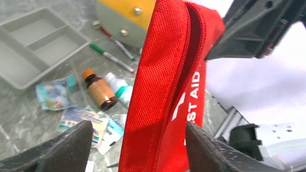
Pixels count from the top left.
tool tip to the pouch at column 165, row 91: 28 millimetres
